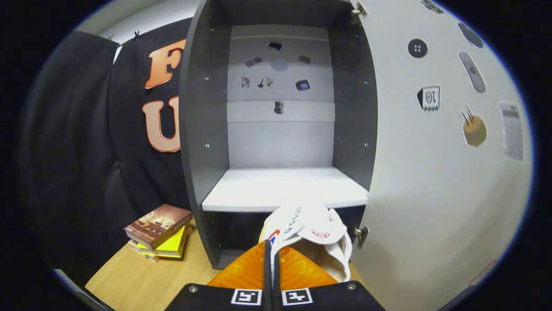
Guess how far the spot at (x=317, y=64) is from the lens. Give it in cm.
52.5 centimetres

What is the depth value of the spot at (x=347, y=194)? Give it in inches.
13.5 inches

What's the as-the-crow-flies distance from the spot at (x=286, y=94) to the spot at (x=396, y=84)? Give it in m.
0.370 metres

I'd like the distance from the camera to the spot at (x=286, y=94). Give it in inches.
21.4 inches

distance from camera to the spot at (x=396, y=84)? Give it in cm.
22.1 centimetres

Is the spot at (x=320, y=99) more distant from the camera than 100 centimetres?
no

